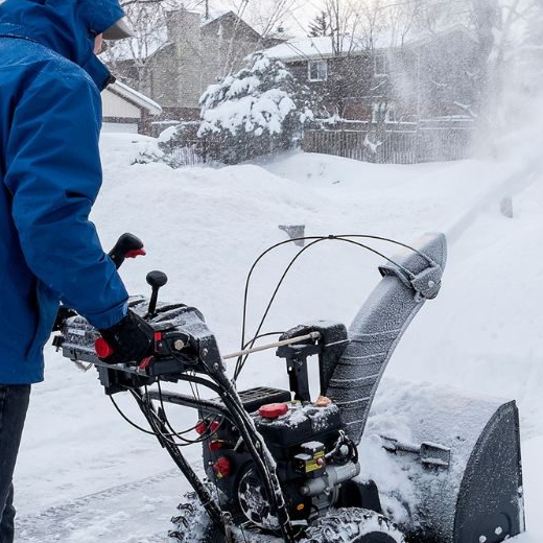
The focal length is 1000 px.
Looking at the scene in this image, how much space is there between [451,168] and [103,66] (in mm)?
20526

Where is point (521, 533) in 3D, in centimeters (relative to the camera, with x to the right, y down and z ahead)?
(100, 105, 391)

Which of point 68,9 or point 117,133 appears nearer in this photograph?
point 68,9

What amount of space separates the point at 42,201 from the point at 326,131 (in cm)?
2627

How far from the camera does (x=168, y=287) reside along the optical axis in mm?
9906

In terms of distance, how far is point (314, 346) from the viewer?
3.54 m

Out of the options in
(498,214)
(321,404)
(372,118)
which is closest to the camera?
(321,404)

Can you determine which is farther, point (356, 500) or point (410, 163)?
point (410, 163)

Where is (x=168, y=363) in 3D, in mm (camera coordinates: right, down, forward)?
(-288, 262, 2847)

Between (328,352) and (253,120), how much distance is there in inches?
911

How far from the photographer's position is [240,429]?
3.11m

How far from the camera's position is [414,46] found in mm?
23636

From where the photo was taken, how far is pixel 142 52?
4365 centimetres

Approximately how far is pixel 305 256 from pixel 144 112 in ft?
88.4

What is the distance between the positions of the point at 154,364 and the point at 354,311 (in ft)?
21.9

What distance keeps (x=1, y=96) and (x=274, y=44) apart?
41.6 meters

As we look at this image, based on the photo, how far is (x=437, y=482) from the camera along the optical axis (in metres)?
3.62

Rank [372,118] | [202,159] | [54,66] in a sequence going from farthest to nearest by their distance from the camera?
[372,118] → [202,159] → [54,66]

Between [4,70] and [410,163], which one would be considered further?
[410,163]

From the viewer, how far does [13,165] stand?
2485 millimetres

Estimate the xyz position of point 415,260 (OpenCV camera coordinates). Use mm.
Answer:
(548, -42, 3784)

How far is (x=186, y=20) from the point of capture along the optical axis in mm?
44149

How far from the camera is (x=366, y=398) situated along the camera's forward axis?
3645 mm
